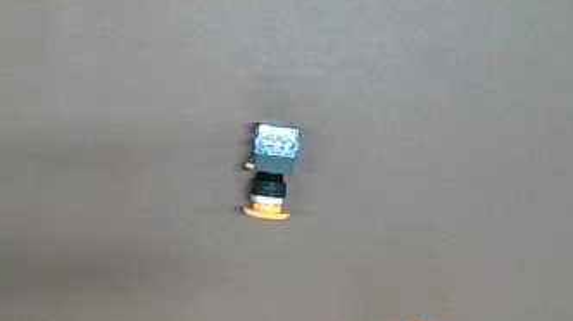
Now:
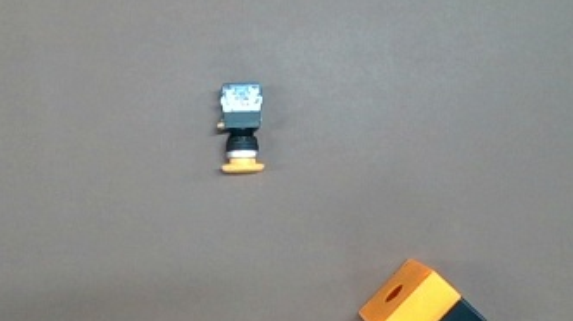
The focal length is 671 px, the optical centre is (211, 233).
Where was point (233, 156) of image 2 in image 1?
[259, 201]
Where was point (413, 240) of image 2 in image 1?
[425, 305]
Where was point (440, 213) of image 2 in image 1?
[458, 282]
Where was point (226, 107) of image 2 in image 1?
[260, 149]
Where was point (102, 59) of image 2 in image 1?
[129, 71]
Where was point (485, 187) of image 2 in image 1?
[508, 262]
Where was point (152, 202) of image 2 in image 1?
[163, 232]
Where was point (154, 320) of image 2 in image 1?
out of view
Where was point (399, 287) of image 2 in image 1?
out of view
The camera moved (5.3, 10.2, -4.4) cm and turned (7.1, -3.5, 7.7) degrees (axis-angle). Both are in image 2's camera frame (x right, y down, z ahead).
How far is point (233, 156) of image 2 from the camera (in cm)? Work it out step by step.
Match in image 1: (259, 201)
Lens distortion: small
Corrected for the turn = (259, 201) rotated by (-7.1, 3.5, -7.7) degrees = (301, 275)
Disparity in y = 275 − 156 = 119 px
Pixels from centre = 275 − 233 = 42 px
Depth = (focal length × move down − pixels from centre × move ahead) / disparity = (671 × 10.2 − 42 × (-4.4)) / 119 = (6844.2 − (-184.8)) / 119 = 7029 / 119 = 59.1 cm
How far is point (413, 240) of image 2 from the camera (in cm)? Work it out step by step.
Match in image 1: (425, 305)
Lens distortion: small
Corrected for the turn = (425, 305) rotated by (-7.1, 3.5, -7.7) degrees = (489, 359)
Disparity in y = 359 − 240 = 119 px
Pixels from centre = 359 − 233 = 126 px
Depth = (focal length × move down − pixels from centre × move ahead) / disparity = (671 × 10.2 − 126 × (-4.4)) / 119 = (6844.2 − (-554.4)) / 119 = 7398.6 / 119 = 62.2 cm
